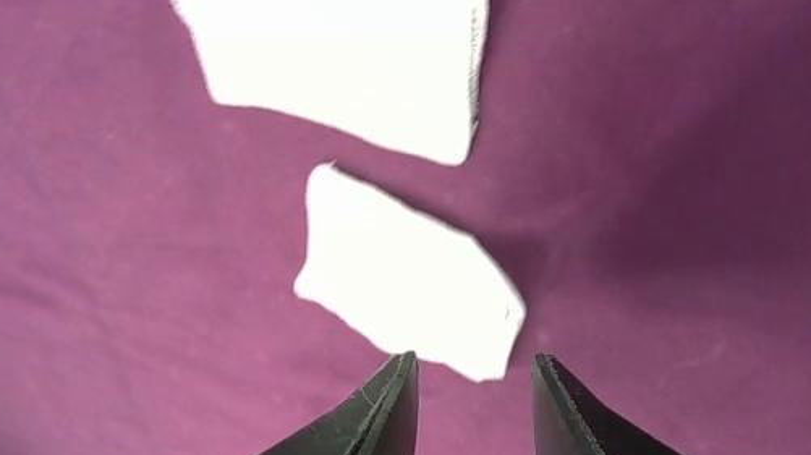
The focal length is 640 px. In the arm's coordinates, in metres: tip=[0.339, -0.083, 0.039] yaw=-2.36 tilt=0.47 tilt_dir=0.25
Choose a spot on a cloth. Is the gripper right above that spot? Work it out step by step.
Cloth: at (719, 178)
Going straight down, the gripper lands at: (514, 306)
Error right in the image ~ 0.043 m
Error up in the image ~ 0.046 m
Image right, in the arm's axes = (cos(yaw), sin(yaw)) = (cos(-2.36), sin(-2.36)) = (-0.710, -0.704)
Image up, in the arm's axes = (-sin(yaw), cos(yaw)) = (0.704, -0.710)
Move = error right * image right + error up * image up = 0.043 * (-0.710, -0.704) + 0.046 * (0.704, -0.710) = (0.002, -0.063) m
New position = tip + move = (0.339, -0.083) + (0.002, -0.063) = (0.341, -0.146) m
Length of the move = sqrt(0.002**2 + (-0.063)**2) = 0.063 m
Lined up (within 0.02 m)? 0.063 >= 0.02, so no
